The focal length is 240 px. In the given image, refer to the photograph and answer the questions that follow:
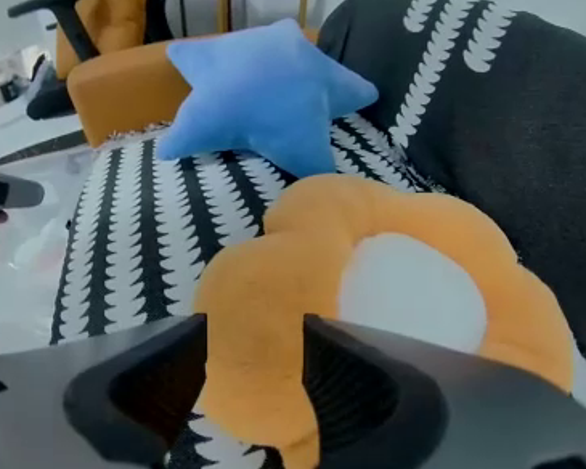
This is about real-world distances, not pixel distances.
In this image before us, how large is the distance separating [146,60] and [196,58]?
0.126 m

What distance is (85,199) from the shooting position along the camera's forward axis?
0.281m

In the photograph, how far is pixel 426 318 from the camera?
0.409 feet

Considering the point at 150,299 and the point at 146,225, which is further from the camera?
the point at 146,225

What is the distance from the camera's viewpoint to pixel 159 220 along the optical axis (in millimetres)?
254

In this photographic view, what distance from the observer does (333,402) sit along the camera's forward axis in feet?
0.313

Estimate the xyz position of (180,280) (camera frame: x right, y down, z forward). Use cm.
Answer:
(-10.1, 4.4, 20.9)

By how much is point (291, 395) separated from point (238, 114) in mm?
282

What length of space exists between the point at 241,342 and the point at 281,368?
24 millimetres

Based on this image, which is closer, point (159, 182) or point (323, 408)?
point (323, 408)

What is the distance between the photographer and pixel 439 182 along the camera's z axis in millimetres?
338

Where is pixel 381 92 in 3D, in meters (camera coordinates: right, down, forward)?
(0.163, -0.243, 0.378)

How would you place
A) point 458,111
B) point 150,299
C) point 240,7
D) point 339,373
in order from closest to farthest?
point 339,373 → point 150,299 → point 458,111 → point 240,7

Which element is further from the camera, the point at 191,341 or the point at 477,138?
the point at 477,138

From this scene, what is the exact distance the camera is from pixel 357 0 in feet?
1.196

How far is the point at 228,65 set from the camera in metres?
0.252

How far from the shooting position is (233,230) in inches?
9.76

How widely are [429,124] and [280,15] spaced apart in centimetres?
78.5

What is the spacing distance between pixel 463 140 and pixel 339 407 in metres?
0.348

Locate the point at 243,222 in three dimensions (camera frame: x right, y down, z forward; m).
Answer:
(-0.053, -0.012, 0.255)

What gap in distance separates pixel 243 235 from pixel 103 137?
0.389m

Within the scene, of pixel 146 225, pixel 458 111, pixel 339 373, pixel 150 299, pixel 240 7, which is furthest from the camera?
pixel 240 7

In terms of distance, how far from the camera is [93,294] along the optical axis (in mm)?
192
